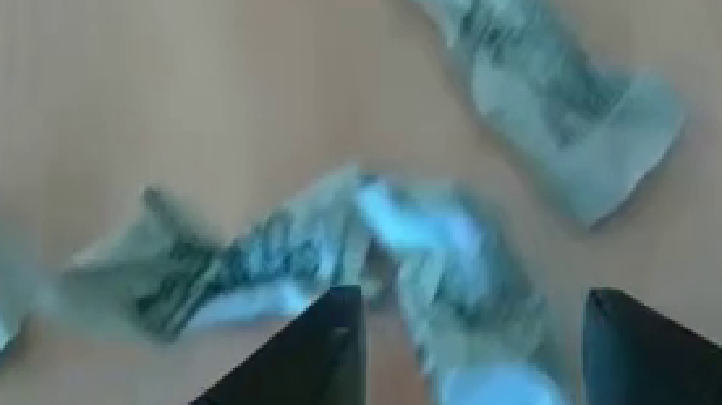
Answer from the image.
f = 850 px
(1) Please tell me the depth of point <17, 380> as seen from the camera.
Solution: 13.3 centimeters
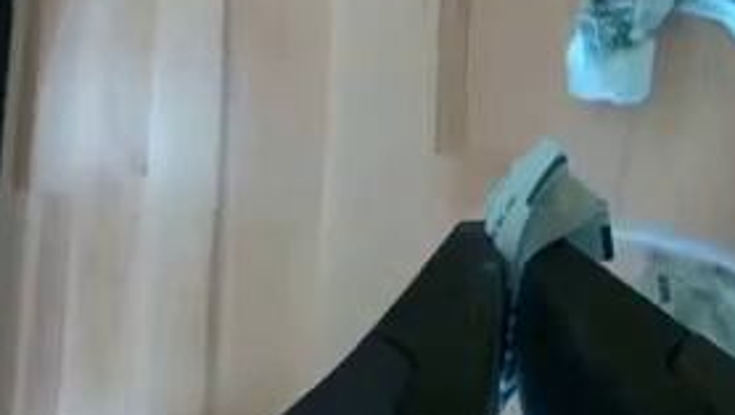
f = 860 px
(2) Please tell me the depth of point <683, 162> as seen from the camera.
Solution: 23.2 centimeters
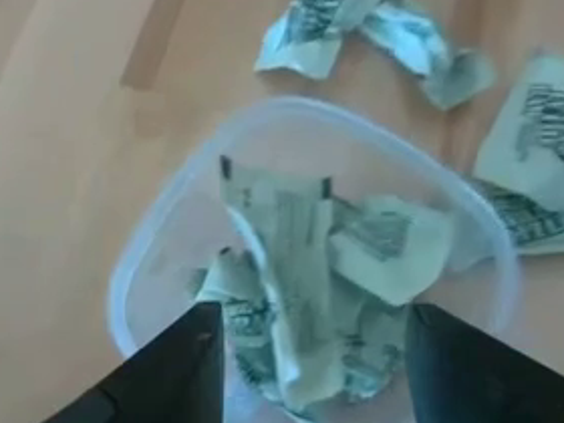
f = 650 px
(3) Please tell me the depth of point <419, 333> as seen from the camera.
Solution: 9.8 centimeters
